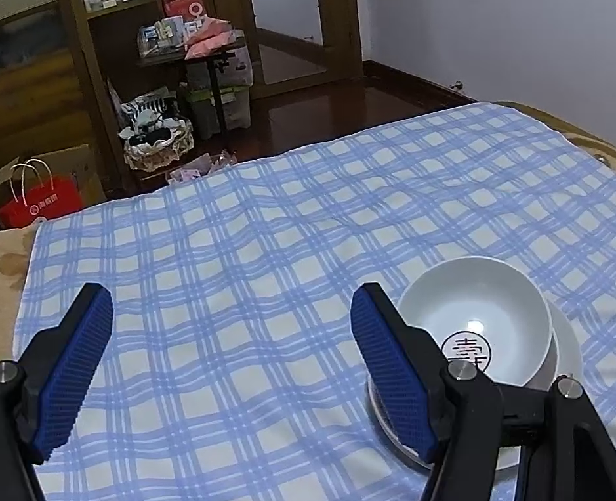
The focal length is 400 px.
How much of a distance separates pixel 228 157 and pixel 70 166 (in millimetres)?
540

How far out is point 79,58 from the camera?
3.630 ft

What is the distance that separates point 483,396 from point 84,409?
34.1 centimetres

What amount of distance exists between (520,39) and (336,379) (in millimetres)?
1571

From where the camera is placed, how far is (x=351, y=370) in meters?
0.342

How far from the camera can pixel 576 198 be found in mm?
465

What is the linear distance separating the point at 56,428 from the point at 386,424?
266 mm

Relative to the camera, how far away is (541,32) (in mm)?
1193

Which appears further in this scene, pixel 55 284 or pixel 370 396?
pixel 55 284

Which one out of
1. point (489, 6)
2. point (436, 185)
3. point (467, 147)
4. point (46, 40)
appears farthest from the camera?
point (489, 6)

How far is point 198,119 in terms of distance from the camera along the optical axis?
64.93 inches

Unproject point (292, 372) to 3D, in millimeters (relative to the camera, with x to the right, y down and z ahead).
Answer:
(-11, 107, 344)

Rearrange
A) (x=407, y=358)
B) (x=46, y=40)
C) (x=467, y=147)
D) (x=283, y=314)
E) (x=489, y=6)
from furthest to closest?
(x=489, y=6)
(x=46, y=40)
(x=467, y=147)
(x=283, y=314)
(x=407, y=358)

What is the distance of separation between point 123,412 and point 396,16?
2.211m

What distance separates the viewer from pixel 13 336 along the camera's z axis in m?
0.361

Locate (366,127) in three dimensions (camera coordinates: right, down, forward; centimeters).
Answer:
(28.2, -55.9, 180.3)

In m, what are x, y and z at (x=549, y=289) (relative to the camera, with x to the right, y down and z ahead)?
(0.257, 0.051, 0.373)

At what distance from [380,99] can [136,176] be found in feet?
4.454

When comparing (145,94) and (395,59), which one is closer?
(145,94)

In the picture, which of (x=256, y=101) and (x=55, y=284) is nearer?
(x=55, y=284)

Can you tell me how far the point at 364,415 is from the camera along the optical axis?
1.008 feet

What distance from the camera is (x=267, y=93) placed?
213.3 cm

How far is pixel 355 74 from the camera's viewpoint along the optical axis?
7.589ft
